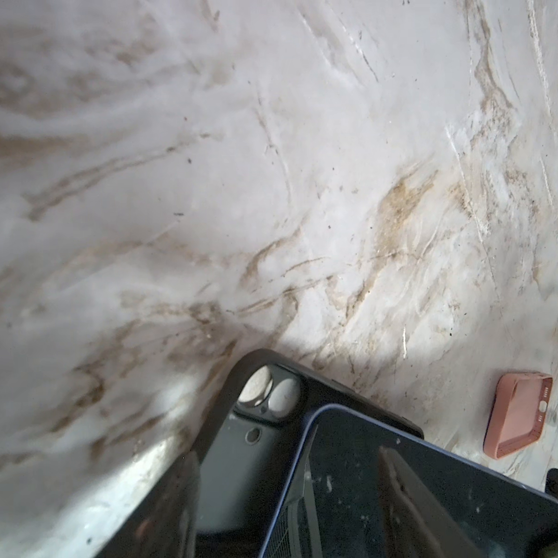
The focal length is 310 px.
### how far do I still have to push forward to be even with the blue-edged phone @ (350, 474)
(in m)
0.022

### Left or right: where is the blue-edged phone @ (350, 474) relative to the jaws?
right

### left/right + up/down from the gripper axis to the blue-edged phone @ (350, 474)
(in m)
0.026 right and 0.032 down

